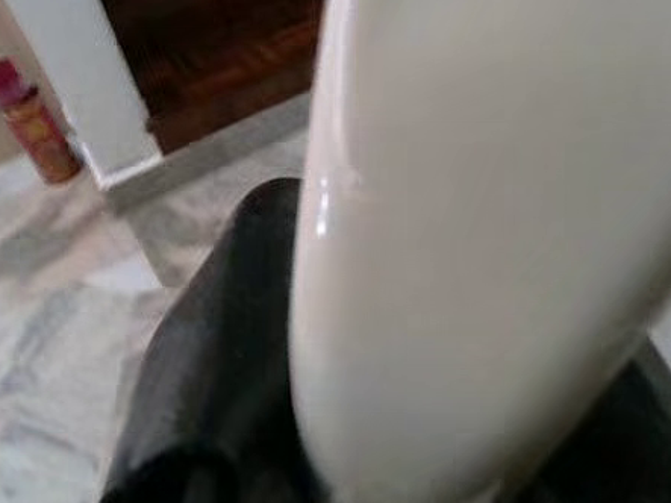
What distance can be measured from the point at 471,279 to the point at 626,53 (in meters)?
0.024

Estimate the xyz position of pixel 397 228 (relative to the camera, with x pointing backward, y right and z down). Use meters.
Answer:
(-0.060, 0.006, -0.002)

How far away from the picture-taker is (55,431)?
1010 millimetres

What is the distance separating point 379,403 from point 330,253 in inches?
0.65

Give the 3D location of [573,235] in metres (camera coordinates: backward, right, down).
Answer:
(-0.056, 0.021, -0.001)

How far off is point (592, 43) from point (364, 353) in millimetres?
36

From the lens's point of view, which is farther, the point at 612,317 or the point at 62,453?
the point at 62,453

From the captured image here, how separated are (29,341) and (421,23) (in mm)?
1263

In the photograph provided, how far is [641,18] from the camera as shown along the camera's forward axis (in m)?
0.050

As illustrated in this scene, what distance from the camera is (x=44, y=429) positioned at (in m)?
1.016

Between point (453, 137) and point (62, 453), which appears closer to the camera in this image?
point (453, 137)

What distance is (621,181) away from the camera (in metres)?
0.054

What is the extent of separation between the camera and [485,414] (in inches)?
2.49

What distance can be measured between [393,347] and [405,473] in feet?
0.050

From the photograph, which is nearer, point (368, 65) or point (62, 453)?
point (368, 65)

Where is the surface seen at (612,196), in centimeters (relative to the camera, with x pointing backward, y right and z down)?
(-5.5, 2.4, -0.5)

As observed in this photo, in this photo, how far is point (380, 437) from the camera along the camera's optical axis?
67 mm

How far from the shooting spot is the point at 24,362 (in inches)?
44.07

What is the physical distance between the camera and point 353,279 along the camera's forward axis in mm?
63

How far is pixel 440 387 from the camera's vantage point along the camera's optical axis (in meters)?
0.063
